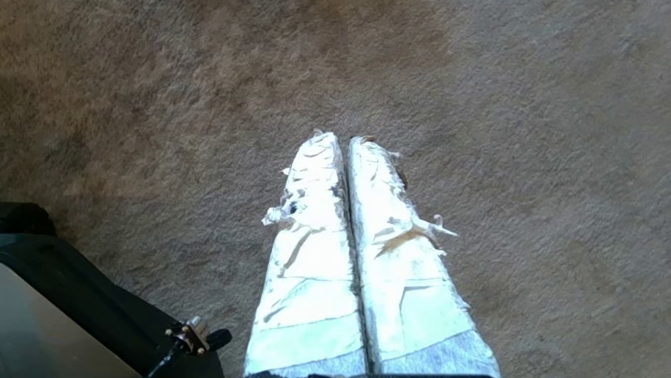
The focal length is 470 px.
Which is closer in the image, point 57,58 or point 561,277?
point 57,58

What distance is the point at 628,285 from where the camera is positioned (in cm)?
63.3

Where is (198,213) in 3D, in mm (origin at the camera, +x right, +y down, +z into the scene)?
(-169, 31, 563)

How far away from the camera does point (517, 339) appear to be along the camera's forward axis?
62.7 cm

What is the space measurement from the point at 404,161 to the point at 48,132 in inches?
16.95

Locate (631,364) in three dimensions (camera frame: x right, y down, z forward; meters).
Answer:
(0.386, 0.230, 0.647)

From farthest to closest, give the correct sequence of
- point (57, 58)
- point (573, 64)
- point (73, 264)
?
point (573, 64), point (57, 58), point (73, 264)

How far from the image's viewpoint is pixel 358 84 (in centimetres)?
56.3

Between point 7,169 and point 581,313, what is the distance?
742mm

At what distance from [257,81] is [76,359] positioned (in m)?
0.349

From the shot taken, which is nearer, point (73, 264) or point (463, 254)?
point (73, 264)

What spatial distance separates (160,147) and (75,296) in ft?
0.829

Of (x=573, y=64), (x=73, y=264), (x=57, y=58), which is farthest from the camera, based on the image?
(x=573, y=64)

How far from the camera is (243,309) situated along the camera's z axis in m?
0.583

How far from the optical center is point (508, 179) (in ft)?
1.950

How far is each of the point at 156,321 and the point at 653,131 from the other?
61.8cm

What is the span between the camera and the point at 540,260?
0.614m

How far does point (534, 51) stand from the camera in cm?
57.8

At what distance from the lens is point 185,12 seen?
0.537 m

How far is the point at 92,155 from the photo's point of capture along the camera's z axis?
1.791 feet

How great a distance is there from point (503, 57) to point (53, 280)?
1.722 feet

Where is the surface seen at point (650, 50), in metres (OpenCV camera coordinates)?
(0.380, -0.169, 0.593)

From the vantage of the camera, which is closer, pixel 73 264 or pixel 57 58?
pixel 73 264
